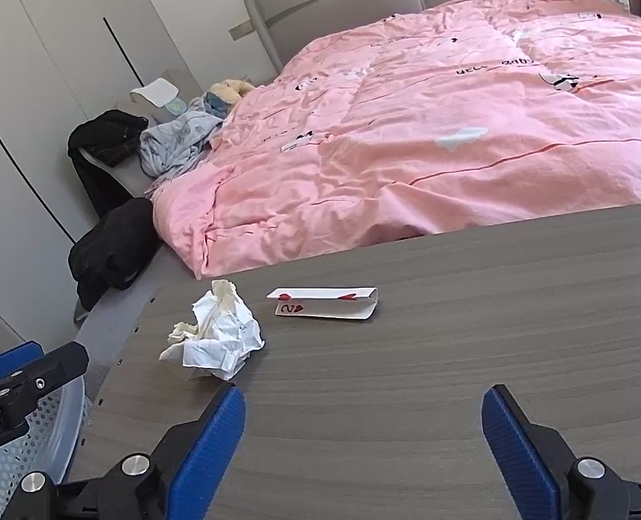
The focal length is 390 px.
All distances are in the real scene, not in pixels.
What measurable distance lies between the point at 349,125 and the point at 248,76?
1.921 meters

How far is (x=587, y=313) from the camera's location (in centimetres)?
17.9

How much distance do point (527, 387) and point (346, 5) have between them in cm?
218.9

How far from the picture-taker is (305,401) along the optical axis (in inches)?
8.90

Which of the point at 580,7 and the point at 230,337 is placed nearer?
the point at 230,337

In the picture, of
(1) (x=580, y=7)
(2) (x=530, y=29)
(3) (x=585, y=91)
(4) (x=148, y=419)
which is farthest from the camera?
(1) (x=580, y=7)

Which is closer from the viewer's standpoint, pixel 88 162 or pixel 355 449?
pixel 355 449

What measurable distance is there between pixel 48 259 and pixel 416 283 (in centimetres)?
171.6

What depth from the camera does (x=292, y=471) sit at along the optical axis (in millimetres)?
194

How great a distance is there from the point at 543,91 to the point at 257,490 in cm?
73.5

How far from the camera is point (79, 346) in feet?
0.596

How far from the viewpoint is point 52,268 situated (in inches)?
55.93

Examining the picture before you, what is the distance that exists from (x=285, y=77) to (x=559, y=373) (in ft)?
5.976

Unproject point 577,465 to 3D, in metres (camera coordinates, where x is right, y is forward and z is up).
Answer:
(0.055, 0.062, -0.044)

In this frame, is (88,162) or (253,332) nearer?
(253,332)

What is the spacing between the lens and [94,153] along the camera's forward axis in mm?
1456

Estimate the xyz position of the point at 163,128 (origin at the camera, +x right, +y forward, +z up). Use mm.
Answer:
(-741, 1644, 619)

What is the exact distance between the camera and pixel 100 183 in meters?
1.549

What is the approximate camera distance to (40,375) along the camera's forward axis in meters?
0.148

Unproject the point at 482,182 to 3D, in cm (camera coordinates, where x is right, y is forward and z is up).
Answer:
(19.8, 44.7, 10.0)

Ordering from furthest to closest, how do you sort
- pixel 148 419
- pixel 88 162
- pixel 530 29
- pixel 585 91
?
pixel 88 162, pixel 530 29, pixel 585 91, pixel 148 419

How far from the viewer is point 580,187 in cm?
37.1

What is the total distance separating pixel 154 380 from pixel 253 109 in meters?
1.326
